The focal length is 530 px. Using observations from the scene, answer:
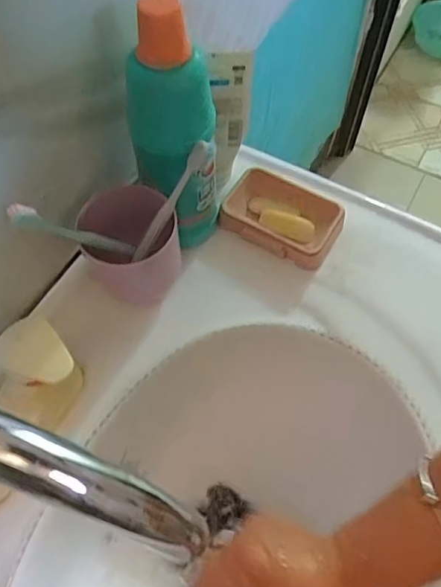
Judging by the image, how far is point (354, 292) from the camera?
21.31 inches

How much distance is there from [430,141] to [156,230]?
4.328 feet

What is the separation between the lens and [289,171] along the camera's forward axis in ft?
1.94

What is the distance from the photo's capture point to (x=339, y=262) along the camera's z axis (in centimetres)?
55.2

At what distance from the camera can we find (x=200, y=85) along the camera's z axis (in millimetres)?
408

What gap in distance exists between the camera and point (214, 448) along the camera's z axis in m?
0.62

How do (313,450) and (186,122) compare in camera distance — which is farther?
(313,450)

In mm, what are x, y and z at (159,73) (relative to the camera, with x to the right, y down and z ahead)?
(-46, -166, 398)

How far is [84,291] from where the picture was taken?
1.649 feet

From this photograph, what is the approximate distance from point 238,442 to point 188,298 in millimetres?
207

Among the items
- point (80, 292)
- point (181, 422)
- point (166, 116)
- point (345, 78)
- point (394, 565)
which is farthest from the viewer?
point (345, 78)

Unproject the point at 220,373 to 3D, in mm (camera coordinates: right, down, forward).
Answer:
(0, 90, 604)

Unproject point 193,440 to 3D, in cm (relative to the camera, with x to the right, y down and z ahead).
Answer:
(-3.1, 17.0, 61.8)

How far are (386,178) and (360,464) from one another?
1.08 metres

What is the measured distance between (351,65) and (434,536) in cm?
119.5

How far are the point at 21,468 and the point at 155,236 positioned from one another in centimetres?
31.3

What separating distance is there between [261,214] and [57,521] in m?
0.36

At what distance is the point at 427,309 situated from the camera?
0.53 m

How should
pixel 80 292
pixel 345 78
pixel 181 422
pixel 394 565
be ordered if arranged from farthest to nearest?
pixel 345 78 → pixel 181 422 → pixel 80 292 → pixel 394 565

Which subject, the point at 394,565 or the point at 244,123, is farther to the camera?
the point at 244,123

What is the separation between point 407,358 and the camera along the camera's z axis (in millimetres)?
518

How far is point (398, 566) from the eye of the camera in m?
0.34

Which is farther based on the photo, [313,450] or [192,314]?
[313,450]
